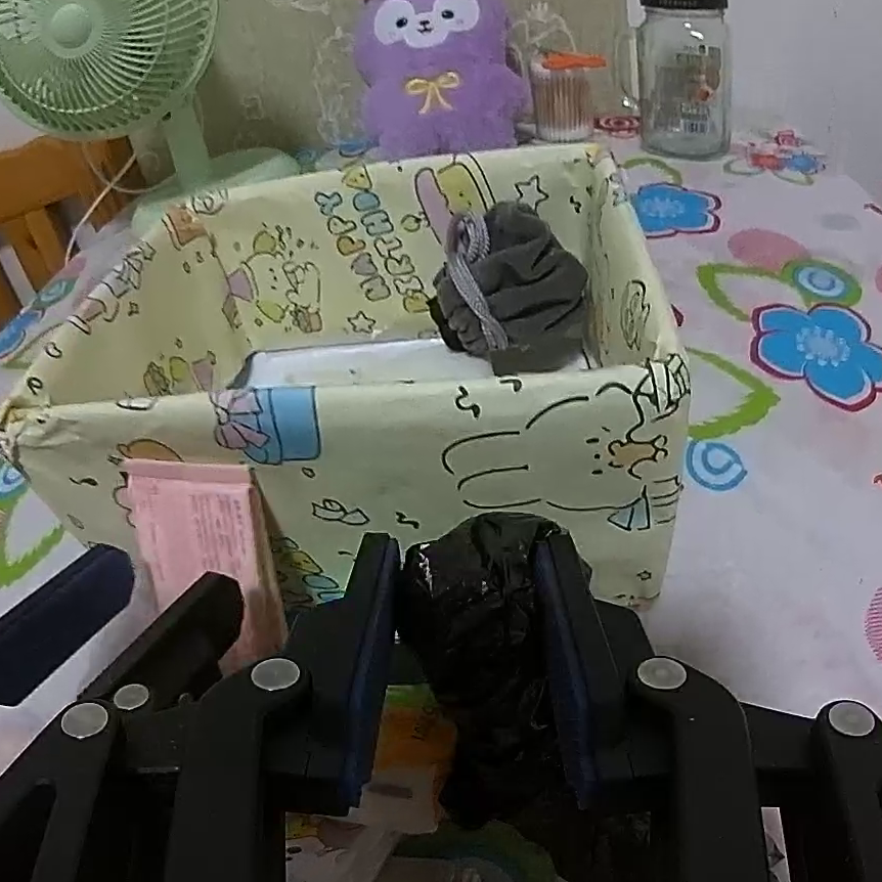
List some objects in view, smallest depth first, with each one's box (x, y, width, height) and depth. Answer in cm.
pink packet: [122, 459, 163, 214], 15.2 cm
cotton swab container: [529, 53, 77, 90], 49.8 cm

